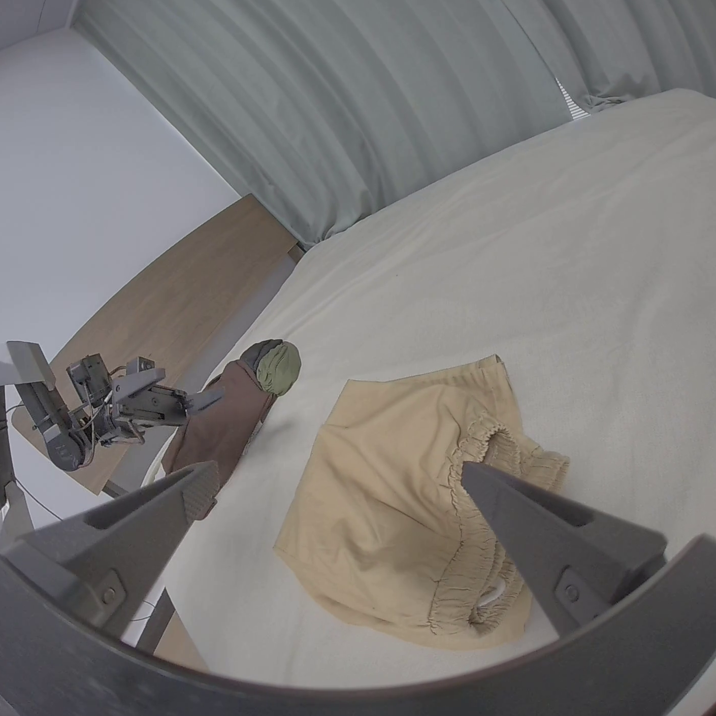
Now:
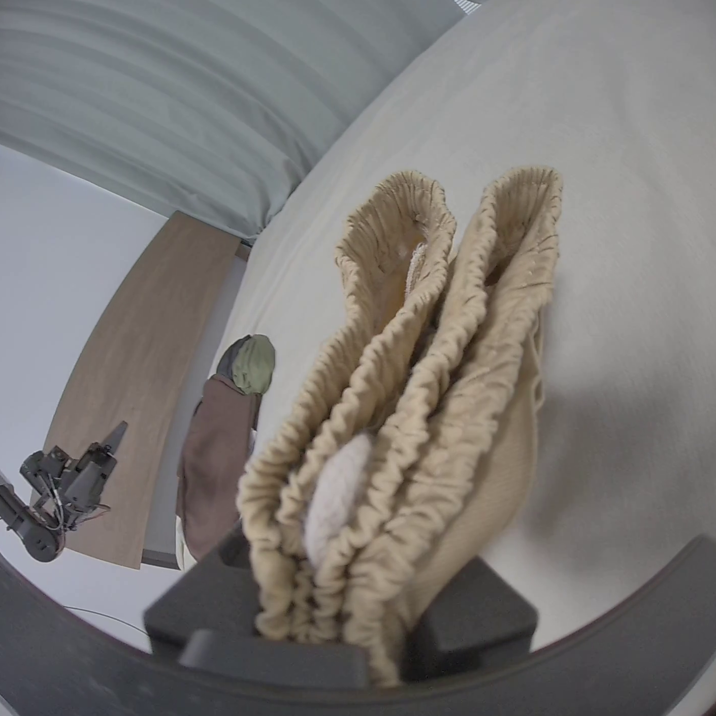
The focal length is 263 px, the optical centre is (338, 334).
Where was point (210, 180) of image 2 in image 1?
[291, 180]
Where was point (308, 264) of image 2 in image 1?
[354, 305]
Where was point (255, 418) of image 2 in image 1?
[265, 412]
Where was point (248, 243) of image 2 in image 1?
[303, 248]
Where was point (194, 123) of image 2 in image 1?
[296, 125]
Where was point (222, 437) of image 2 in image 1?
[231, 417]
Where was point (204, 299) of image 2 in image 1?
[246, 283]
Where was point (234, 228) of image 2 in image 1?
[296, 229]
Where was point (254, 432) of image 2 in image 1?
[260, 424]
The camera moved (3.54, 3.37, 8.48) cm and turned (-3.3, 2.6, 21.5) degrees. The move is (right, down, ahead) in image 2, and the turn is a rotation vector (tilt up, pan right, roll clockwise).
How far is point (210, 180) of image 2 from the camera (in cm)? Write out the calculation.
Same point in image 1: (291, 180)
Lens distortion: too large to triangulate
Estimated depth ≈ 107.8 cm
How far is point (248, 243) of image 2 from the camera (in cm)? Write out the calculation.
Same point in image 1: (303, 248)
Lens distortion: small
Without the rotation = (303, 248) rotated by (3.3, -2.6, -21.5) degrees = (257, 252)
Disparity in x = 257 − 248 = 9 px, too small to triangulate
Estimated depth ≈ 136.6 cm
